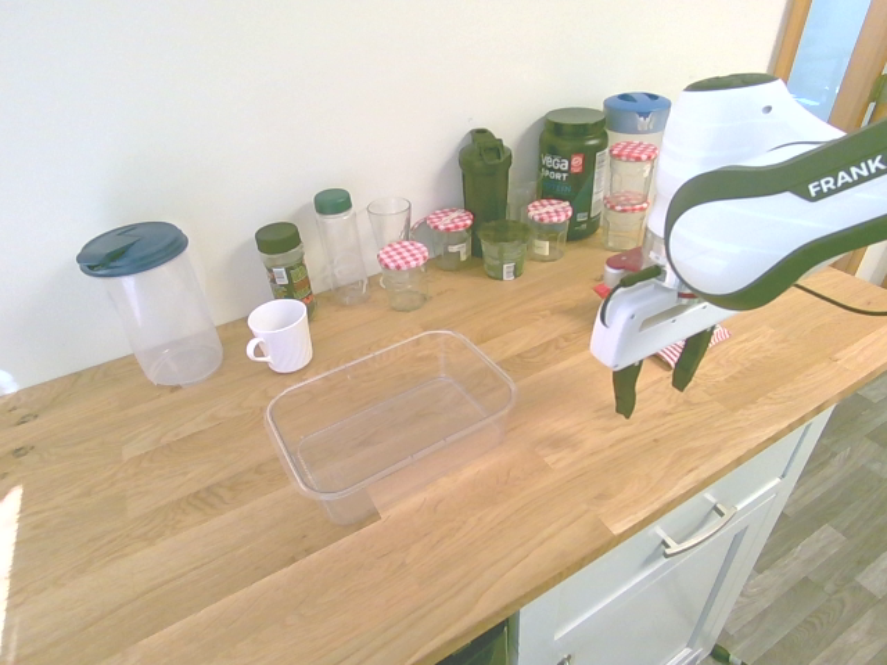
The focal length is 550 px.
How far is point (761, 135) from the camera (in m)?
0.420
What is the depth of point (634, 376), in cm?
57.5
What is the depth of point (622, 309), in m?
0.505
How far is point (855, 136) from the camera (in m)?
0.297
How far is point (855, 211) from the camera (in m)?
0.305
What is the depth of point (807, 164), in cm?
31.7
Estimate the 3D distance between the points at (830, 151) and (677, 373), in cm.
38.1
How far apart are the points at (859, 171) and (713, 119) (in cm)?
15.2
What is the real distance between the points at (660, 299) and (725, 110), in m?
0.169
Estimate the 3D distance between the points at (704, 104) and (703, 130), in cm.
1.9
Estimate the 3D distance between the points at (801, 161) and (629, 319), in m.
0.210
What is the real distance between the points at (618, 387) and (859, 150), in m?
0.349
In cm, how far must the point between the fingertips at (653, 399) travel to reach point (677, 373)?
4.4
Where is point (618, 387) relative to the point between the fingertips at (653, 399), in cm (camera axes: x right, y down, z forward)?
-5.2, -1.8, -3.8
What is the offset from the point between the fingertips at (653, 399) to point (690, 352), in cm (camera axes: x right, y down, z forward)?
3.4, -5.5, -2.0
